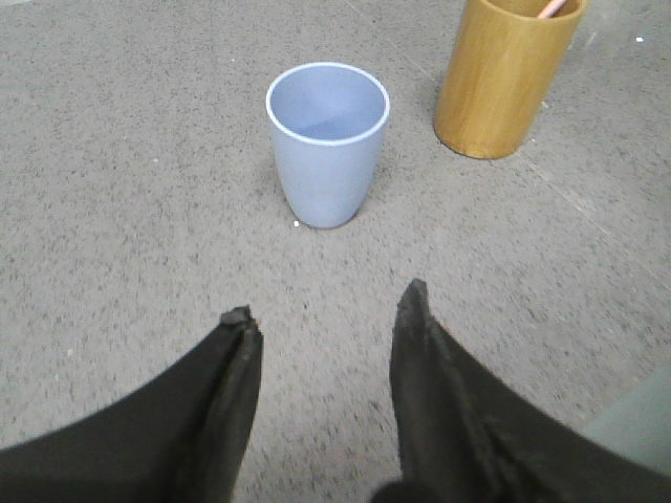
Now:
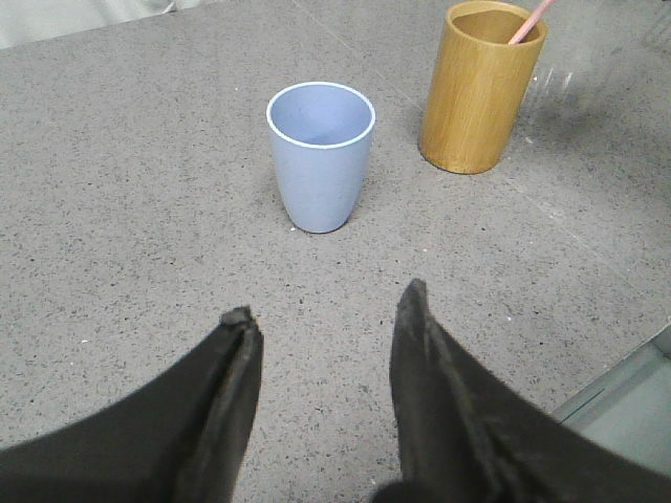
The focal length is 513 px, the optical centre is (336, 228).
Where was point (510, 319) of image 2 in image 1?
[533, 325]
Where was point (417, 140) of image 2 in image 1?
[433, 120]
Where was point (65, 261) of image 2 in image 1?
[48, 261]
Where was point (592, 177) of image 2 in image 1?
[624, 162]
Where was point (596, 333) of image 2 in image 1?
[626, 342]
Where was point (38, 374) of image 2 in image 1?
[20, 390]
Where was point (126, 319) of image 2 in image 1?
[115, 326]
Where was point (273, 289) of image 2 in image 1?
[275, 292]
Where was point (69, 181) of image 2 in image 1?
[51, 169]
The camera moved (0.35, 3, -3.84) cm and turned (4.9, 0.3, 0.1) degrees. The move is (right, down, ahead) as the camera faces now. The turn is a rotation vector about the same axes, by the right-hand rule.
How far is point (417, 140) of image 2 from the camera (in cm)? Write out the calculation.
Same point in image 1: (433, 120)
Lens distortion: small
Corrected for the turn = (433, 120) rotated by (-4.9, -0.3, -0.1) degrees = (429, 165)
Shift in y = 165 - 140 = 25 px
Pixels from centre = 165 - 228 = -63 px
Depth = (focal length * move down - pixels from centre * move ahead) / shift = (513 * 3 - (-63) * (-3.84)) / 25 = (1539 - 241.92) / 25 = 1297.08 / 25 = 51.9 cm
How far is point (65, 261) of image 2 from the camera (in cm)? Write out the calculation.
Same point in image 1: (48, 261)
Lens distortion: small
Corrected for the turn = (48, 261) rotated by (-4.9, -0.3, -0.1) degrees = (42, 306)
Shift in y = 306 - 261 = 45 px
Pixels from centre = 306 - 228 = 78 px
Depth = (focal length * move down - pixels from centre * move ahead) / shift = (513 * 3 - 78 * (-3.84)) / 45 = (1539 - (-299.52)) / 45 = 1838.52 / 45 = 40.9 cm
